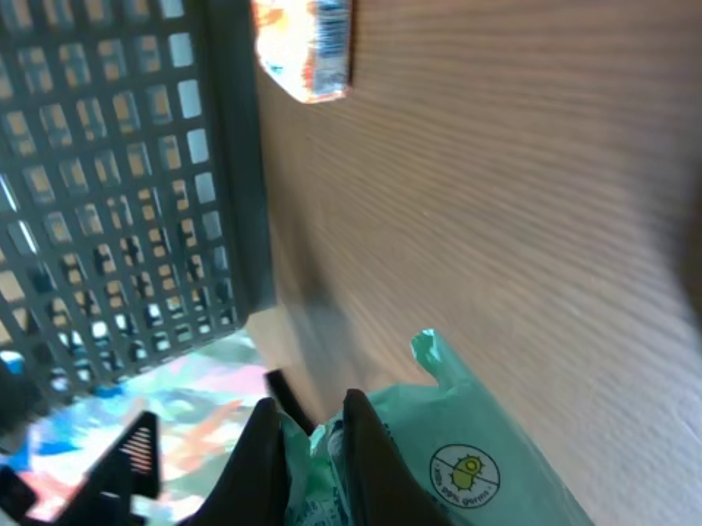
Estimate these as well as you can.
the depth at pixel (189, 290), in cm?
41.4cm

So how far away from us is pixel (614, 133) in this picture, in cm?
11.1cm

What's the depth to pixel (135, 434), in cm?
39.8cm

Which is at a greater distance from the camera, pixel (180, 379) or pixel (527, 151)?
pixel (180, 379)

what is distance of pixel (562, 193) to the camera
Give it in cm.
12.8cm

